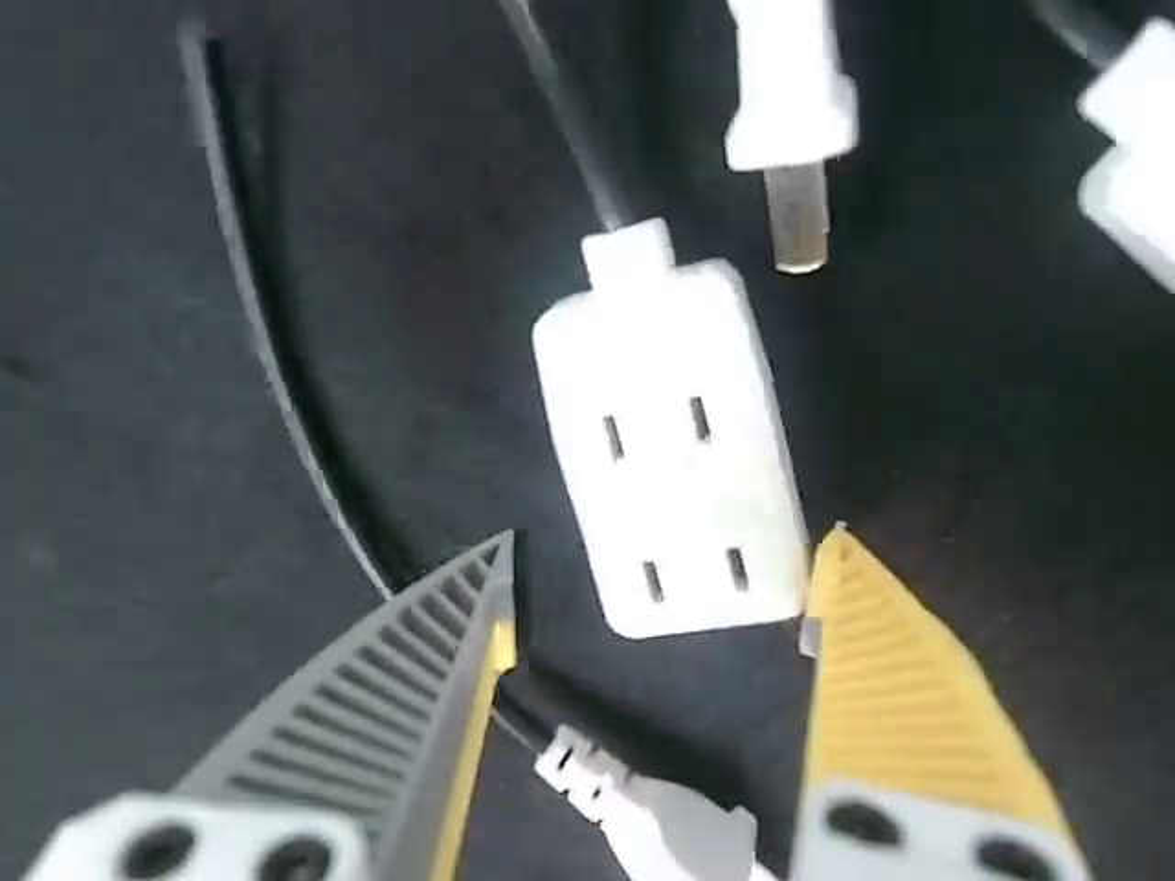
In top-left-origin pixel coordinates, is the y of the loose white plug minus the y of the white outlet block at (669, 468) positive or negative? negative
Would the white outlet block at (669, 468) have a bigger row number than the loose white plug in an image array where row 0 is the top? yes
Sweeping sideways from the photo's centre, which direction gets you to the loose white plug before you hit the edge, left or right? right
